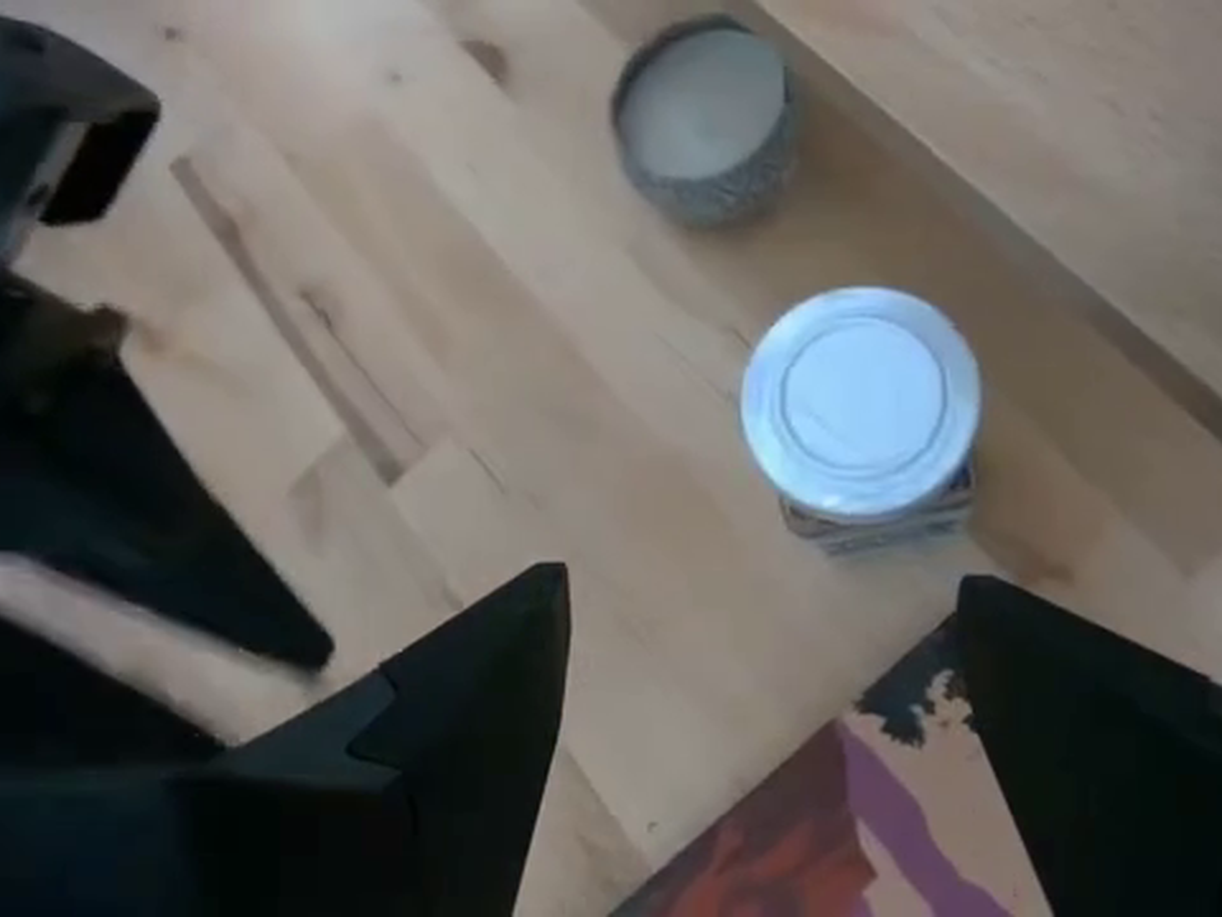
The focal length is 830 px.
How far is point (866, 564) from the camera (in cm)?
25.1
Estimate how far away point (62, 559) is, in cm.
13.4
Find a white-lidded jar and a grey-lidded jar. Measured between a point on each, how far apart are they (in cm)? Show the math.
White-lidded jar: at (859, 378), depth ≈ 15.4 cm
Grey-lidded jar: at (701, 105), depth ≈ 25.8 cm
Gap across the image ≈ 10.1 cm
Depth gap = 25.8 - 15.4 = 10.4 cm
Straight-line distance = √(gap across the image² + depth gap²) = √(10.1² + 10.4²) = 14.5 cm
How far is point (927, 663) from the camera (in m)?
0.235
